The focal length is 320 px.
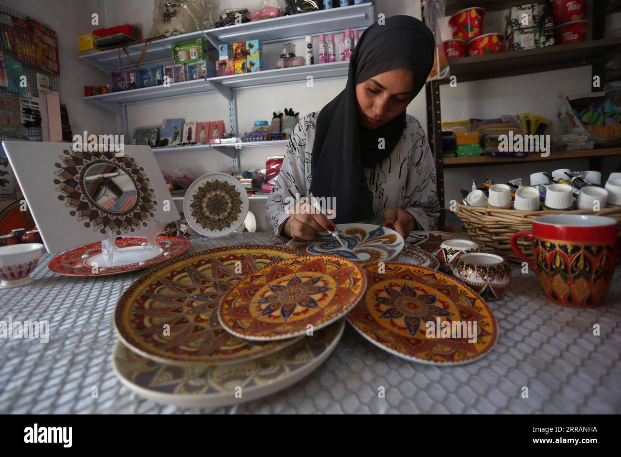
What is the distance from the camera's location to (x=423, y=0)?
1986 millimetres

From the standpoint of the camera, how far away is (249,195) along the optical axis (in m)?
2.37

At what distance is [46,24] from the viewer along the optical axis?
246 centimetres

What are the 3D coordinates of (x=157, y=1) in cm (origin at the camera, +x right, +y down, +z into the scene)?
(-121, -179, 251)

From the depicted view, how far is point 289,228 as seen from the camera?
3.17ft

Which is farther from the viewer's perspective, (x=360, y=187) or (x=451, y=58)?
(x=451, y=58)

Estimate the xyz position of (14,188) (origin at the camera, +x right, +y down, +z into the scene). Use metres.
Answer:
(-2.02, -0.27, 2.17)

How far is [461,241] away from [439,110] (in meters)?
1.39

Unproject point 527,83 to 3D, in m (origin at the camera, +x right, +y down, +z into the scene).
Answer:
(1.39, -0.93, 2.04)

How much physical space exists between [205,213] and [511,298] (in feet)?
3.14

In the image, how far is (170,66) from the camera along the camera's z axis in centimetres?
250

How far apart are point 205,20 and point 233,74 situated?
54cm

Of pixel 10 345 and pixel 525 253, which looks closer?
pixel 10 345

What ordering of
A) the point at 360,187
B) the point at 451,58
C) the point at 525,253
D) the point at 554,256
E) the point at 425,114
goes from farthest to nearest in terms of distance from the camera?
the point at 425,114, the point at 451,58, the point at 360,187, the point at 525,253, the point at 554,256

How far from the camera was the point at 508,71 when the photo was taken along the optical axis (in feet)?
6.62

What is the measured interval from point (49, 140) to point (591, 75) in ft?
12.4

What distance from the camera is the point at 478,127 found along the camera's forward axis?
75.4 inches

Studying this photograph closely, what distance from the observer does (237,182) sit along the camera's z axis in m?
1.19

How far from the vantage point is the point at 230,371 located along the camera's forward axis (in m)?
0.35

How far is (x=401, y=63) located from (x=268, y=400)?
3.07 feet

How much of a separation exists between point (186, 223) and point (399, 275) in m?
0.93

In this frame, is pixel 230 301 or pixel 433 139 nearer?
pixel 230 301
